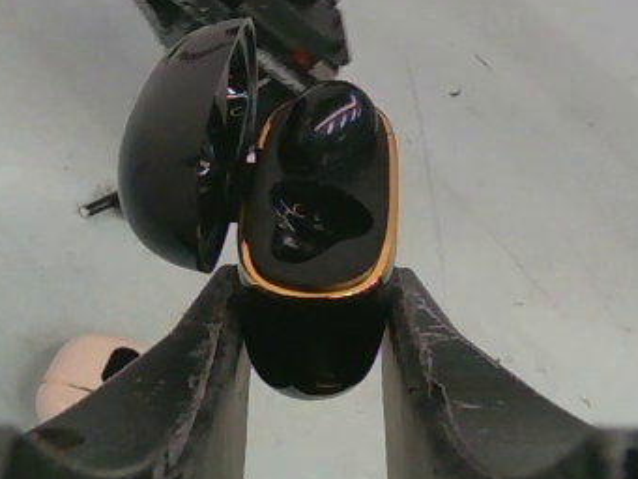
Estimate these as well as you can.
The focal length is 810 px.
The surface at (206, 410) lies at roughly 8.8 centimeters from the camera.
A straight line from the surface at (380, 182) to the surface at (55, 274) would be 27.3 centimeters long.
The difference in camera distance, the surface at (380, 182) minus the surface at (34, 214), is -25.7 centimeters.
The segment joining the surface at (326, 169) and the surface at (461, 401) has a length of 4.2 centimeters.
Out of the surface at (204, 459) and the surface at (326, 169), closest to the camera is the surface at (204, 459).
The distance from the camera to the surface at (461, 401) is 8.8 centimeters.
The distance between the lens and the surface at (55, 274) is 35.9 centimeters.
